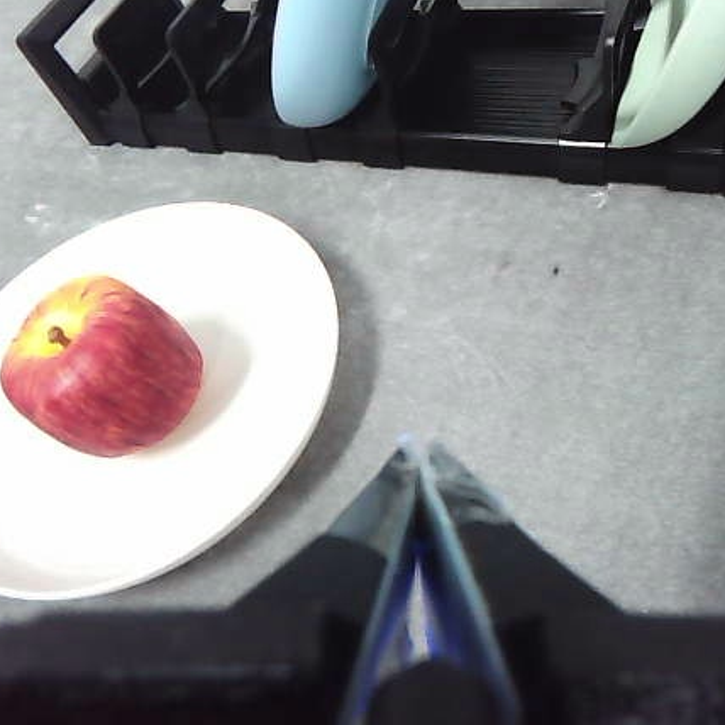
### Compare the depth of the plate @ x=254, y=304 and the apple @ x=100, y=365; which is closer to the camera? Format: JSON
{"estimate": "apple"}

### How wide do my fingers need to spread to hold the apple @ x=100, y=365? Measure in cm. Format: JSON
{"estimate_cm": 8}

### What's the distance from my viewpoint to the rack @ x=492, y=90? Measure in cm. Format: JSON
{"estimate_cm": 43}

